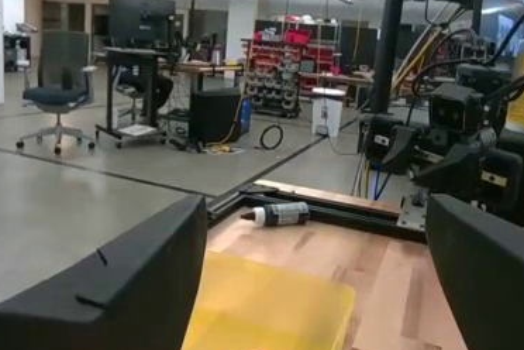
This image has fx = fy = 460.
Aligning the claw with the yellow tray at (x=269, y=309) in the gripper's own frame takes 2.1 centimeters to the left and 29.4 centimeters down.
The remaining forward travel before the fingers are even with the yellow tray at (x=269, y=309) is 30.2 centimeters.
